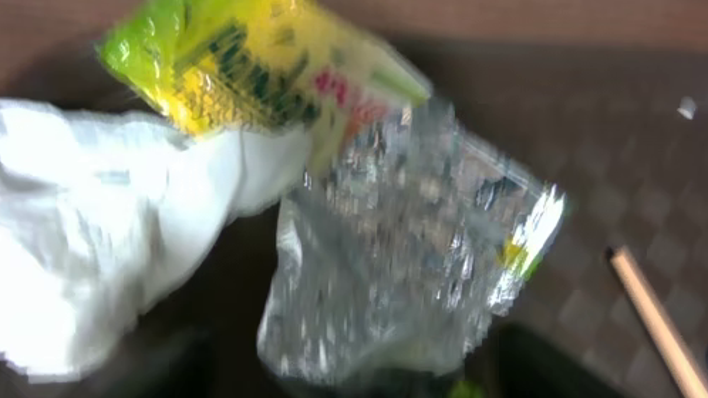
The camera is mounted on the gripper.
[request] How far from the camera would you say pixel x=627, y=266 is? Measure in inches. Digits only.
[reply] 5.6
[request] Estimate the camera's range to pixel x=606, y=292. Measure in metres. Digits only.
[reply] 0.143
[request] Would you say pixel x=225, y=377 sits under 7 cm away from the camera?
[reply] no
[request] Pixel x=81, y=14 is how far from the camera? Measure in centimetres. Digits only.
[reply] 15.3
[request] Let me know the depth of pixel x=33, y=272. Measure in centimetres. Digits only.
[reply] 9.9
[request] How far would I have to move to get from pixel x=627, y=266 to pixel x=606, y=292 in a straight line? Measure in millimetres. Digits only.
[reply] 10
